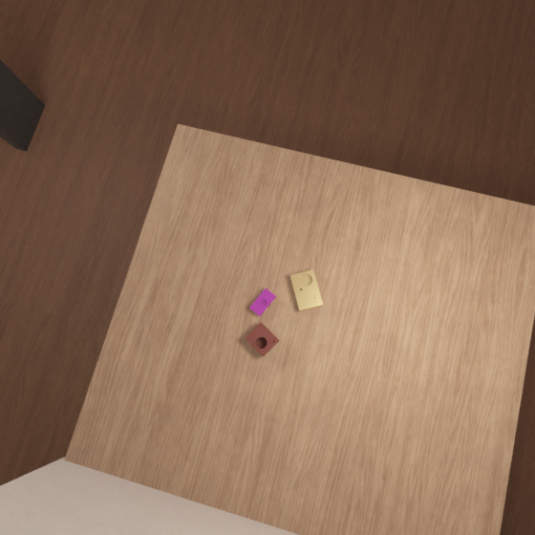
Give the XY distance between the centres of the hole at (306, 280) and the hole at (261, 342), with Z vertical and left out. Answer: 19.8 cm
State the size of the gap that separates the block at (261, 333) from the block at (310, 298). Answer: 8.9 cm
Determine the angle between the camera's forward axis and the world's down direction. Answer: 12 deg
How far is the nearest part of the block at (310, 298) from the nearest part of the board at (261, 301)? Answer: 4.9 cm
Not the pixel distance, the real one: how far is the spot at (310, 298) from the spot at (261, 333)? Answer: 15.6 cm
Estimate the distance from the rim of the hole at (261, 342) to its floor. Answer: 2.3 cm
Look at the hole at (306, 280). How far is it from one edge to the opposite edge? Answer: 3.2 cm
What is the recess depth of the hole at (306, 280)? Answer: 0.9 cm
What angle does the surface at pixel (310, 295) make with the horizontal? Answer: 0 deg
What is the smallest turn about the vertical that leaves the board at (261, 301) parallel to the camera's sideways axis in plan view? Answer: 50 deg
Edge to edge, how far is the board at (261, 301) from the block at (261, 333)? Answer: 1.6 cm
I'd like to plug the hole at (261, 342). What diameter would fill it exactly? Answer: 2.9 cm
